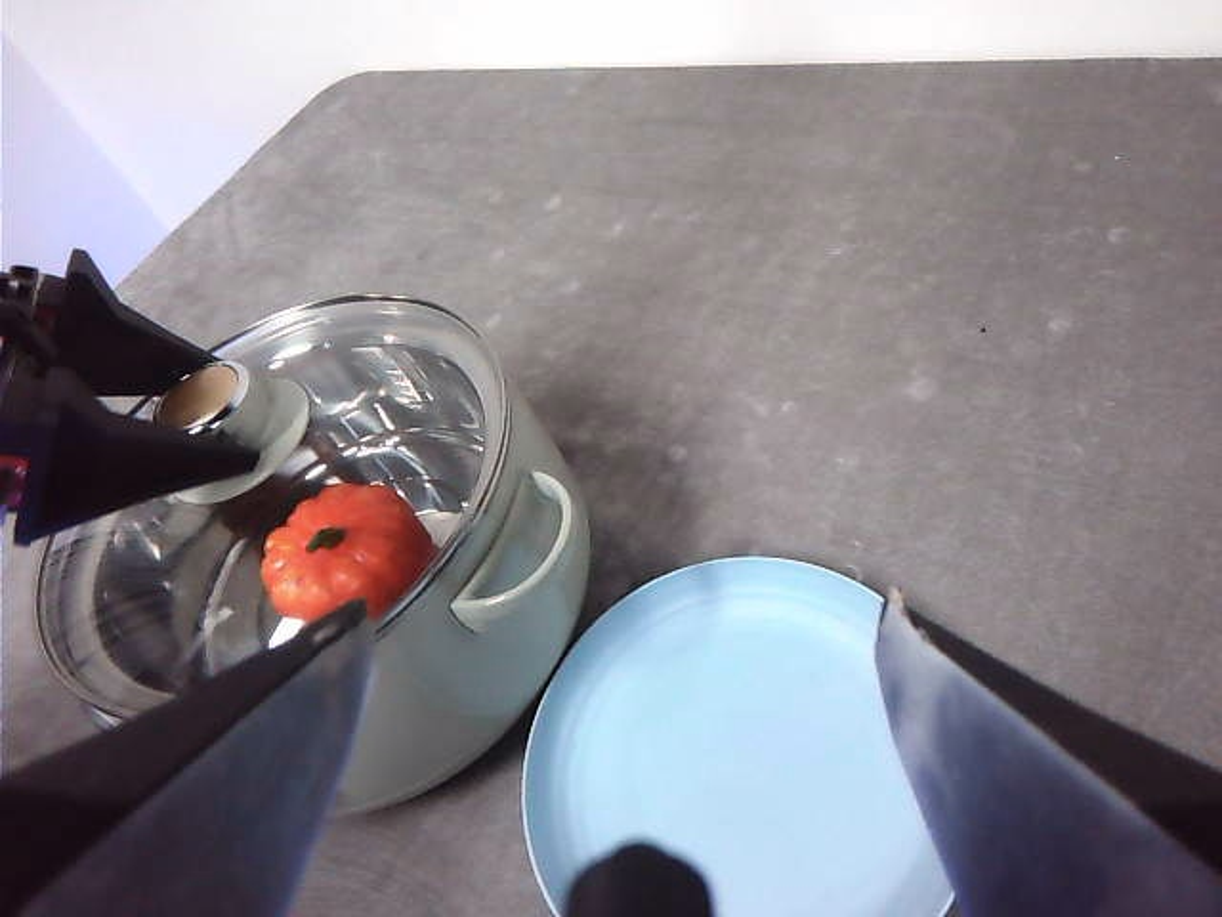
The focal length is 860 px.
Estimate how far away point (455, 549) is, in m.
0.350
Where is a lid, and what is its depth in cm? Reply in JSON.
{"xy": [155, 602], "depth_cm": 44.3}
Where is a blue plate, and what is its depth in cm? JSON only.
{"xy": [711, 726], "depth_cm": 41.2}
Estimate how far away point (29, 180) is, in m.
1.260
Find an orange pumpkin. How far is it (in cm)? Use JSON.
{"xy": [354, 543], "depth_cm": 40.6}
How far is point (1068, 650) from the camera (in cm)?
38.8
